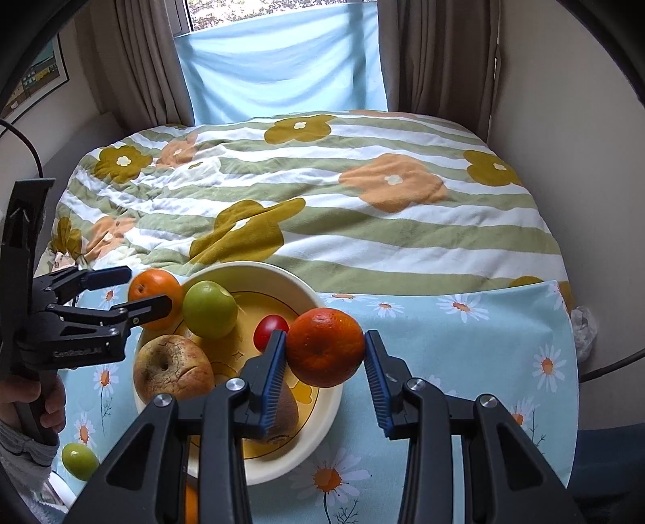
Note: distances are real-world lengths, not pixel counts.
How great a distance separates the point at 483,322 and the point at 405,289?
0.234 metres

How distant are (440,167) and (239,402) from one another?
778 mm

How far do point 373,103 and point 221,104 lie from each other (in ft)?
2.860

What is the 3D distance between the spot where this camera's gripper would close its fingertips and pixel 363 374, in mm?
89

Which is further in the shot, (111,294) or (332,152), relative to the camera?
(332,152)

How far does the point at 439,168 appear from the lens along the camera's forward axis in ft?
2.093

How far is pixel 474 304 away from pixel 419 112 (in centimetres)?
116.1

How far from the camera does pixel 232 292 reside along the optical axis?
24.2 cm

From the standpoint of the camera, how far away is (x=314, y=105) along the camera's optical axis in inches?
44.25

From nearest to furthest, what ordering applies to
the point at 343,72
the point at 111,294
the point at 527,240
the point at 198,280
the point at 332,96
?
the point at 198,280
the point at 111,294
the point at 527,240
the point at 343,72
the point at 332,96

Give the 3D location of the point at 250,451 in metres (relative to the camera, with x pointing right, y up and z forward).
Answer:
(-0.059, -0.143, 0.158)

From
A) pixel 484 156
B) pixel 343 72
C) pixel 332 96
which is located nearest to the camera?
pixel 484 156

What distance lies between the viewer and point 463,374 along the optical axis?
0.184m

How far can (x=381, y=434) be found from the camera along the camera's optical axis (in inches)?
6.55

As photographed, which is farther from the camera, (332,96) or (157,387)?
(332,96)

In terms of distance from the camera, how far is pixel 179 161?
33.42 inches

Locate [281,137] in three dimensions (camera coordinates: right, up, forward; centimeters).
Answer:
(-15.1, 50.3, 79.7)

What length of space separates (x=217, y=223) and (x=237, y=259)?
17.0 cm

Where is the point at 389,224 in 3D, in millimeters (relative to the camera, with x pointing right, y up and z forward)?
(146, 112, 528)

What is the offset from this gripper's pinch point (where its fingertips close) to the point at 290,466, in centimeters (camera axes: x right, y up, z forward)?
(-2.3, -9.3, 0.1)

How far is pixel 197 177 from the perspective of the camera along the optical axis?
0.740 meters

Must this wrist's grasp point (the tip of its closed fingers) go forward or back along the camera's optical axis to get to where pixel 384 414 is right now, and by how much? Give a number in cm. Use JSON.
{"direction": "back", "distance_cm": 6.0}

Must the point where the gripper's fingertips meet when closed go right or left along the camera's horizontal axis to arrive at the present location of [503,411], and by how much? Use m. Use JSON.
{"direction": "right", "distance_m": 0.055}

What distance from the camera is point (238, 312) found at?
0.232 meters

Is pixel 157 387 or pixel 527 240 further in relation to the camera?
pixel 527 240

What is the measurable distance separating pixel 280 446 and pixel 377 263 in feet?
1.276

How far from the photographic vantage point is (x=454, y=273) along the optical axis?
0.439 meters
